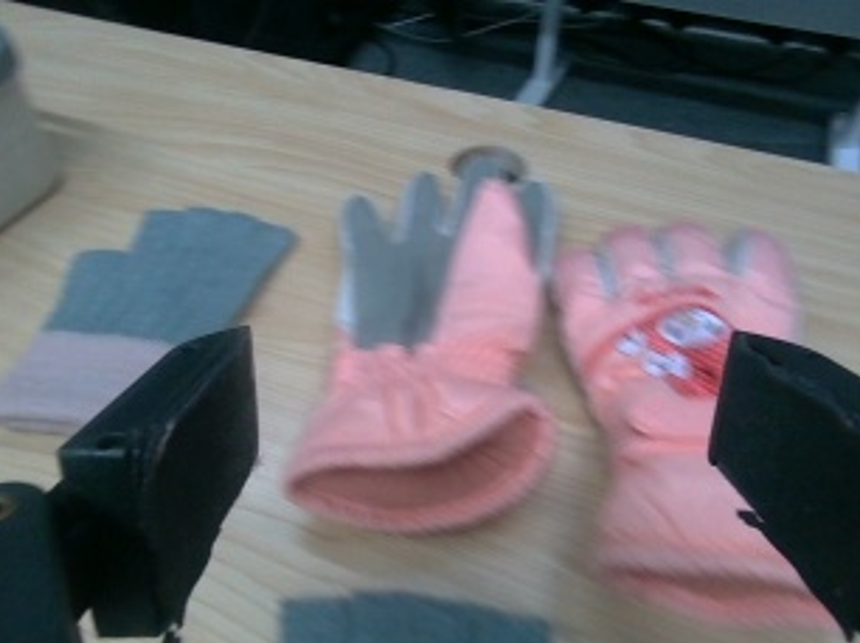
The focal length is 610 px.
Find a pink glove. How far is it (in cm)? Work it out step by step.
Location: (659, 293)
Edge pixels: (668, 229), (711, 619)
Span in pixels = sqrt((711 - 668)^2 + (619 - 229)^2) = 392 px
Actual span ≈ 17.3 cm
Depth = focal length * actual span / span in pixels = 610 * 17.3 / 392 = 26.9 cm
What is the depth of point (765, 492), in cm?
8.5
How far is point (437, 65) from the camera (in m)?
1.73
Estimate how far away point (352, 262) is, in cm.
30.0
